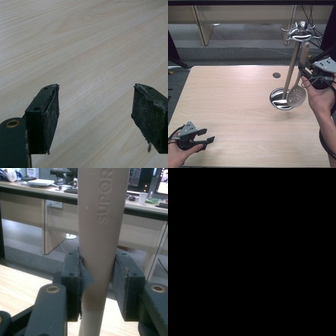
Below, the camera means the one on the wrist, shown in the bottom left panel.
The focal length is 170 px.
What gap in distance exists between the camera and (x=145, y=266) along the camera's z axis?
62.38 inches

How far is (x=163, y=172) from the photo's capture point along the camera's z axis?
1285 millimetres

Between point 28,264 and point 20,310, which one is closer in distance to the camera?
point 20,310

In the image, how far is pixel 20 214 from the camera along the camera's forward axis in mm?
1625

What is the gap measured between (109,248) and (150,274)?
152.0 centimetres

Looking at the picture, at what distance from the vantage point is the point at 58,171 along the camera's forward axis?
3.25m

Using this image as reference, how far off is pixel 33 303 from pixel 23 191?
0.91m

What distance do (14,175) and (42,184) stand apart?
0.47 metres

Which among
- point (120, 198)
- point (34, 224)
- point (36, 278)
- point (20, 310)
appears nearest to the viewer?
point (120, 198)

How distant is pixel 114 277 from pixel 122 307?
0.066 ft

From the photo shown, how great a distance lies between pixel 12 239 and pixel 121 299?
2.16 m

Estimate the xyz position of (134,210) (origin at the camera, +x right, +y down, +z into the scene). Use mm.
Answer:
(281, -231, 915)

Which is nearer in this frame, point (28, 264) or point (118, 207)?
point (118, 207)

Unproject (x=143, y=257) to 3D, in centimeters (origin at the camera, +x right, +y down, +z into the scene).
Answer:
(67.3, 6.1, 189.0)

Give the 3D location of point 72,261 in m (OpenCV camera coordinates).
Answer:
(-0.006, 0.005, 0.089)

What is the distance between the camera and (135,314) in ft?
0.26

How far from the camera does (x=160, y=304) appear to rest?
0.201 ft

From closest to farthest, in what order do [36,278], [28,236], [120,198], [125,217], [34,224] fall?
[120,198], [36,278], [125,217], [34,224], [28,236]

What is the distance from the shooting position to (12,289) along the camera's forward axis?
49.8cm

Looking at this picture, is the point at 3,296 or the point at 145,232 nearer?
the point at 3,296

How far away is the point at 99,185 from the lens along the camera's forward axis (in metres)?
0.07

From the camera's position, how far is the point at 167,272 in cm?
166.1

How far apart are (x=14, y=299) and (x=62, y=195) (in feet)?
2.87
